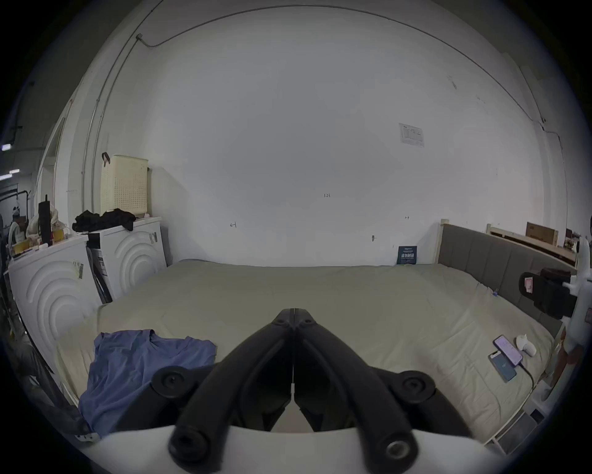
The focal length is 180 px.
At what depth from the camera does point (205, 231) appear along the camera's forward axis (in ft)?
3.895

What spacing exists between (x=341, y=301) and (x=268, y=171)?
88.7cm

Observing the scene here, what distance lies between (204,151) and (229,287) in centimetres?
97.1

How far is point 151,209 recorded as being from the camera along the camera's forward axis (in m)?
1.170

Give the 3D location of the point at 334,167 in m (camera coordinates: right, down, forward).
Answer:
(0.250, -0.462, 1.066)

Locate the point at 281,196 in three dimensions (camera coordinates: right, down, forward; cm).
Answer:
(-10.0, -26.9, 111.9)

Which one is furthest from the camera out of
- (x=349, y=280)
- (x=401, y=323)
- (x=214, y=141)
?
(x=214, y=141)

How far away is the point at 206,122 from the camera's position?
101.3cm

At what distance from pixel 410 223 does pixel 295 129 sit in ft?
3.452

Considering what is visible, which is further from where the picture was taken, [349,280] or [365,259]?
[365,259]

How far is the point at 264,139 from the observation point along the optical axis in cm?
104.0

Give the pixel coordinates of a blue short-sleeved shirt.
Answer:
[134,361]

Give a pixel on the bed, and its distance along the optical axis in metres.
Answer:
(352, 298), 0.722 metres

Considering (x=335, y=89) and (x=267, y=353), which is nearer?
(x=267, y=353)

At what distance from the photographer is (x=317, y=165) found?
3.506 ft

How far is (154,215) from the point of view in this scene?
1179mm

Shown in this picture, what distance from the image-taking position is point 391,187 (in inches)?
42.26

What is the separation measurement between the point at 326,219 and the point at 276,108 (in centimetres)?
84.9

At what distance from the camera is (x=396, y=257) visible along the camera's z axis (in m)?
1.175
